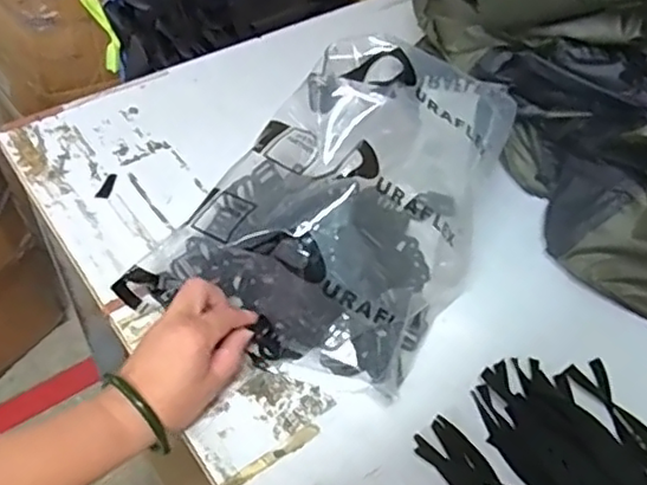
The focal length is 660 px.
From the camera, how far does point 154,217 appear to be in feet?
2.114

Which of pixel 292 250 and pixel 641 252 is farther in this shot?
pixel 641 252

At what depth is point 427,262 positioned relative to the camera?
622 millimetres

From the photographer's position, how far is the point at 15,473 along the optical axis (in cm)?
39.7

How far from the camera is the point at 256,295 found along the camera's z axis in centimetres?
58.6

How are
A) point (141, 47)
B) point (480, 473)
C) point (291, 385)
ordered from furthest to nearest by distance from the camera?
point (141, 47) → point (291, 385) → point (480, 473)

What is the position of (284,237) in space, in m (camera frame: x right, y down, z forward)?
(-0.030, -0.004, 0.510)

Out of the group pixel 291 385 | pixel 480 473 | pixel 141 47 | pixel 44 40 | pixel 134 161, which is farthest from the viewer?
pixel 44 40

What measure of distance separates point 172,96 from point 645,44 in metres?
0.491

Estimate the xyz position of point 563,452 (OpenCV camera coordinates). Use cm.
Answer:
(18.6, 16.3, 51.2)

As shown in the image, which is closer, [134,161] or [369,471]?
[369,471]

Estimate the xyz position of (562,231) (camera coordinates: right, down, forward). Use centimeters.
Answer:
(22.6, -1.1, 62.2)

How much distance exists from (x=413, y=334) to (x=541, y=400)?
0.115m

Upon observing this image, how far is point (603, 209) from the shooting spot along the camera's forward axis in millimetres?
597

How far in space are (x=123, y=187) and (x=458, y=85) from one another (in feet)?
1.123

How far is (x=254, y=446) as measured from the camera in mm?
509

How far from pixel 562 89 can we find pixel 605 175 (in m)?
0.098

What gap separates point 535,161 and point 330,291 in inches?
11.95

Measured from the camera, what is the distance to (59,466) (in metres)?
0.413

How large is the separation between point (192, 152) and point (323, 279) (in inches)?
10.48

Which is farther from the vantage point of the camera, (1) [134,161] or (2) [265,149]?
(1) [134,161]

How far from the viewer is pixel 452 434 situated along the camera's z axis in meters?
0.505

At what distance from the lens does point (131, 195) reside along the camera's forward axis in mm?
655
